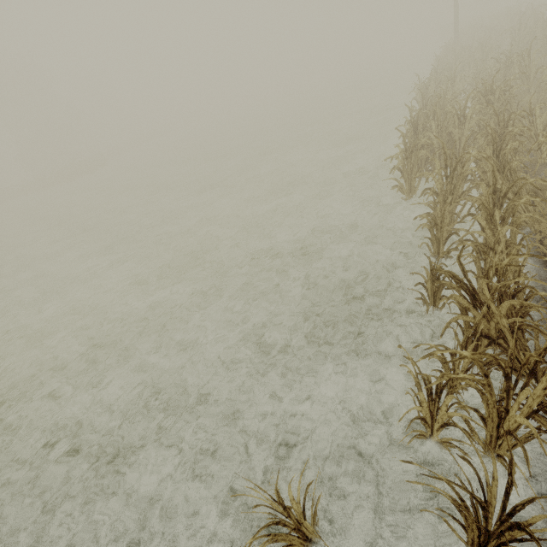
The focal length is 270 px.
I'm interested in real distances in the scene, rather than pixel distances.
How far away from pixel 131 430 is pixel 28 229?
2481 centimetres

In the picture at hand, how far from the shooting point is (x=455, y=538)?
248 cm

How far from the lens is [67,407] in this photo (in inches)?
210

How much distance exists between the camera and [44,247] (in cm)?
1589

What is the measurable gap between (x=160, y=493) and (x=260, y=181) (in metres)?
12.4

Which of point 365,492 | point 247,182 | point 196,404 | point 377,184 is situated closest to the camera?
point 365,492

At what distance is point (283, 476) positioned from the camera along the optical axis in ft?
10.8

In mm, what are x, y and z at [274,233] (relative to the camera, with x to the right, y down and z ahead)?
(40, -1235, 8500)

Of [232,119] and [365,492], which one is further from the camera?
[232,119]

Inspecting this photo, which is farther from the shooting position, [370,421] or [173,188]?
[173,188]

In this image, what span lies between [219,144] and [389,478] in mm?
30593

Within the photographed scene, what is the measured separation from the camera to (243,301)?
6.28m

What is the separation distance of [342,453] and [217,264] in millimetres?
5916

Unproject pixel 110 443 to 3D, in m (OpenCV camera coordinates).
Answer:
(-2.62, 2.73, 4.40)

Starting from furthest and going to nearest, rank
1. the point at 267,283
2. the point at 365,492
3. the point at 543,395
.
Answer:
the point at 267,283 → the point at 365,492 → the point at 543,395

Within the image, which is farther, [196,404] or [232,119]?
[232,119]

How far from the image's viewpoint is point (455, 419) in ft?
10.5

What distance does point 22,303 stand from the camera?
1020cm

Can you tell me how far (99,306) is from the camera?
825cm
